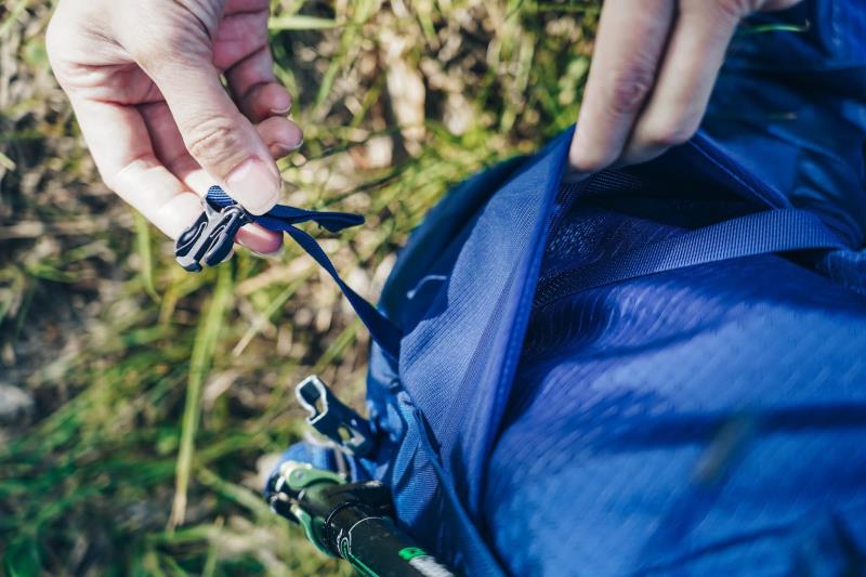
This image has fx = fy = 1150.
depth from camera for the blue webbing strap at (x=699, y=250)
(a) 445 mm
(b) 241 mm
a
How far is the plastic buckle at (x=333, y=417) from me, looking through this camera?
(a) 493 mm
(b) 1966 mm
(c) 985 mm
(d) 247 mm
a
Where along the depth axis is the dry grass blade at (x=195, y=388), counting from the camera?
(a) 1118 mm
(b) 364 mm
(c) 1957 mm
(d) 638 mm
d
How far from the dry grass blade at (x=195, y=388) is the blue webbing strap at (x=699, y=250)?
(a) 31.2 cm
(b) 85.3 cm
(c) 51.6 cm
a
